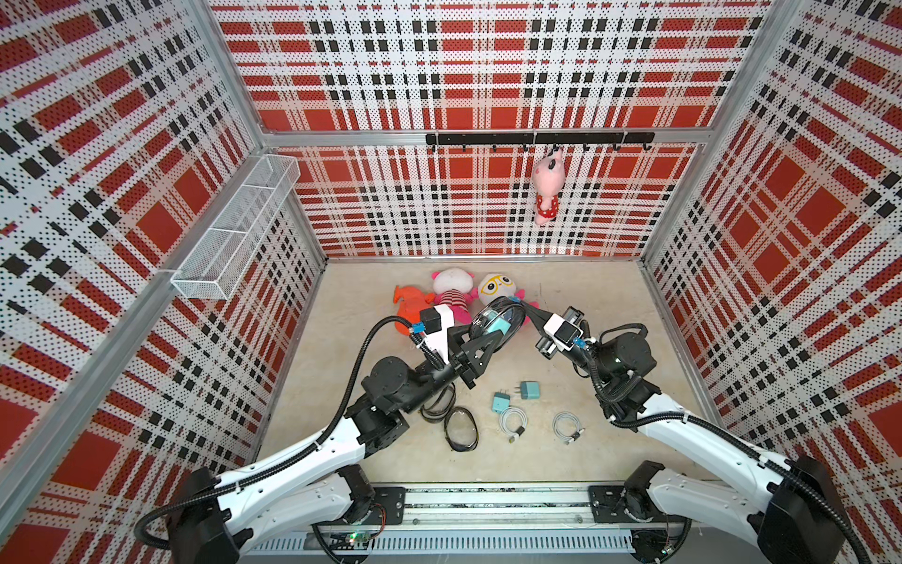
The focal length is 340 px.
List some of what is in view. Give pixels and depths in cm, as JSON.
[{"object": "pink hanging plush toy", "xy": [549, 170], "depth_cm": 91.4}, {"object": "black hook rail", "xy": [485, 138], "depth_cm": 90.3}, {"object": "white wire mesh basket", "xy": [249, 211], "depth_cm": 81.3}]
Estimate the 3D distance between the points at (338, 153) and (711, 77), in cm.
96.8
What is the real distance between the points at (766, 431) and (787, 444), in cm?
5.1
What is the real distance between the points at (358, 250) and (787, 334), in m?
1.231
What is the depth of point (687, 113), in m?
0.885
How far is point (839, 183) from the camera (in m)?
0.625
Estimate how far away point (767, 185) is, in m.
0.779
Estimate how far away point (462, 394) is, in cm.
91.8
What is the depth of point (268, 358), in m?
0.969
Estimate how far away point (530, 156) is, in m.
0.988
